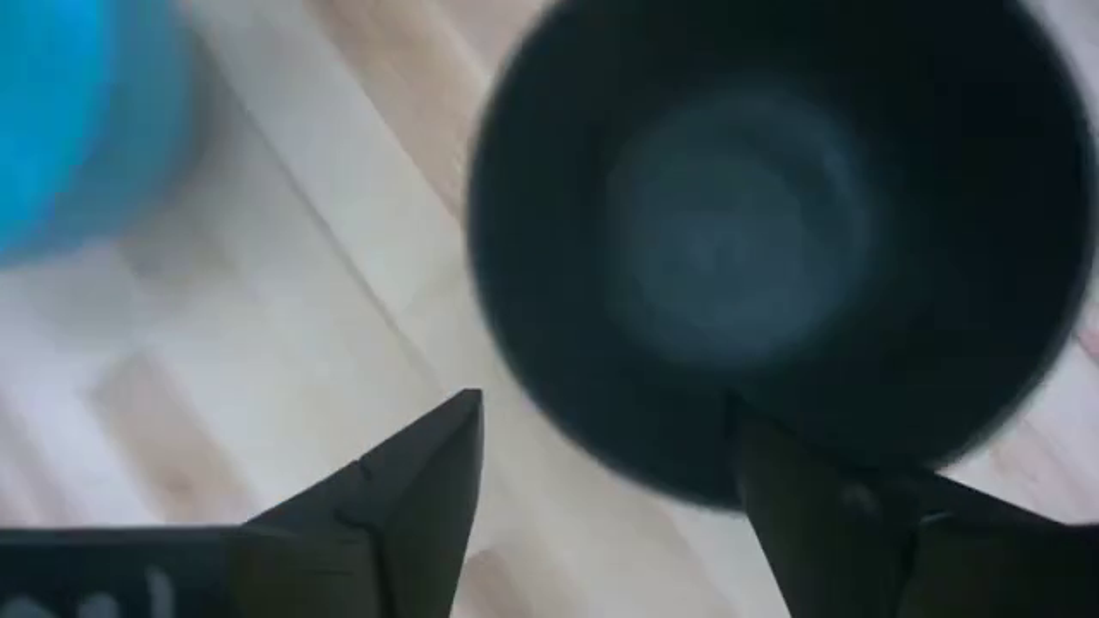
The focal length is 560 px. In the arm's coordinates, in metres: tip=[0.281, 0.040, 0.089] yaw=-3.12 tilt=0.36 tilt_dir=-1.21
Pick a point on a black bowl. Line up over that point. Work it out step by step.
Black bowl: pixel (780, 199)
Spot straight below the gripper: (611, 370)
Error right in the image ≈ 0.056 m
Error up in the image ≈ 0.055 m
Image right, in the arm's axes = (cos(yaw), sin(yaw)) = (cos(-3.12), sin(-3.12)) = (-1.000, -0.022)
Image up, in the arm's axes = (-sin(yaw), cos(yaw)) = (0.022, -1.000)
Move = error right × image right + error up × image up = 0.056 × (-1.000, -0.022) + 0.055 × (0.022, -1.000) = (-0.055, -0.056) m
New position = tip + move = (0.281, 0.040) + (-0.055, -0.056) = (0.226, -0.016) m
Length of the move = √((-0.055)² + (-0.056)²) = 0.078 m
Lined up to begin with (within 0.02 m)? 0.078 ≥ 0.02, so no
